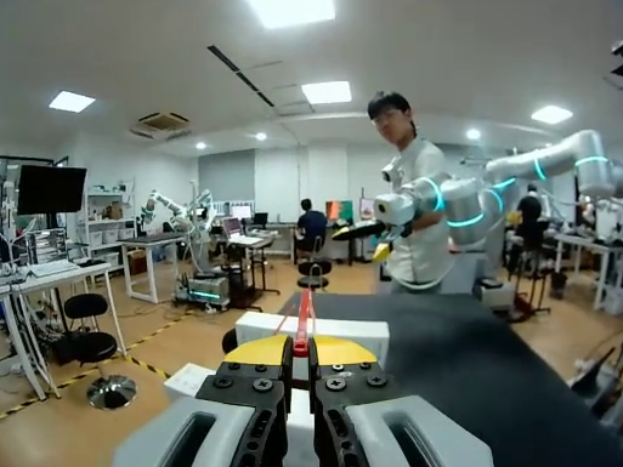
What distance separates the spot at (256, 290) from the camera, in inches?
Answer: Roughly 127.9 in.
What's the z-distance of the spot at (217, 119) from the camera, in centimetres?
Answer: 377.4 cm, roughly.
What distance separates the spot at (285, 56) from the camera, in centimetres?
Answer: Depth: 216.8 cm.
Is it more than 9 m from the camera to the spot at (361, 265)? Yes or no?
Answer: no
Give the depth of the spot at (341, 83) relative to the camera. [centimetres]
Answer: I'd estimate 274.8 cm.
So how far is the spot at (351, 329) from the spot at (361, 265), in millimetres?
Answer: Somewhere around 4425 mm.
